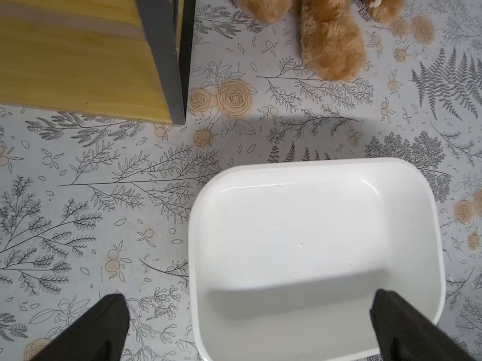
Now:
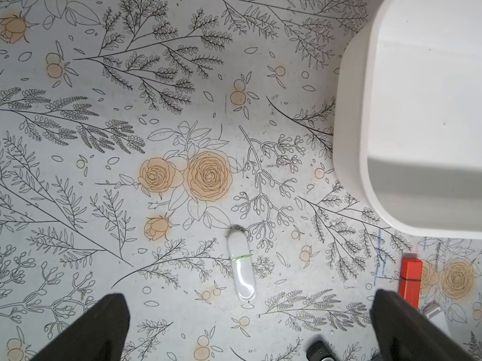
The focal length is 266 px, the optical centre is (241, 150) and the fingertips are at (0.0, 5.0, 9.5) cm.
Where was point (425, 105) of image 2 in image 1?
[280, 232]
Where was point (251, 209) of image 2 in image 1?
out of view
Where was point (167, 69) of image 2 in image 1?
[44, 256]
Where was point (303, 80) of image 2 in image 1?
[171, 235]
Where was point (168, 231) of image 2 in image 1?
out of view
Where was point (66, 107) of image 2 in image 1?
out of view
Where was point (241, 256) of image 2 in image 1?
out of view
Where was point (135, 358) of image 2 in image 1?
out of view
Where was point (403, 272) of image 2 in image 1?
out of view
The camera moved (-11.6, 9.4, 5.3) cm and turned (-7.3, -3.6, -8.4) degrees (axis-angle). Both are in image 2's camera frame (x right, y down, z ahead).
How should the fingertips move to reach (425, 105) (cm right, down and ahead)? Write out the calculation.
Match in image 1: (280, 232)
Lens distortion: small
With the camera's turn undone = (280, 232) rotated by (7.3, 3.6, 8.4) degrees = (286, 203)
Disparity in x = 286 - 425 = -139 px
Pixels from centre = 286 - 241 = 45 px
Depth = (focal length × move right - pixels from centre × move ahead) / disparity = (266 × (-11.6) - 45 × 5.3) / (-139) = (-3085.6 - 238.5) / (-139) = -3324.1 / (-139) = 23.9 cm
Right of the camera ≈ 16.6 cm
Down from the camera ≈ -3.9 cm
Offset = (right, down, depth) - fingertips = (16.6, -3.9, 23.9) - (0.0, 5.0, 9.5) = (16.6, -8.9, 14.4) cm
Between the fingers? no
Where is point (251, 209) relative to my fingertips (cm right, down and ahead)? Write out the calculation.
Match in image 1: out of view, so can't triangulate
Estimated depth ≈ 22.6 cm
Right of the camera ≈ 0.9 cm
Down from the camera ≈ 4.7 cm
Offset = (right, down, depth) - fingertips = (0.9, 4.7, 22.6) - (0.0, 5.0, 9.5) = (0.9, -0.3, 13.1) cm
Between the fingers? no
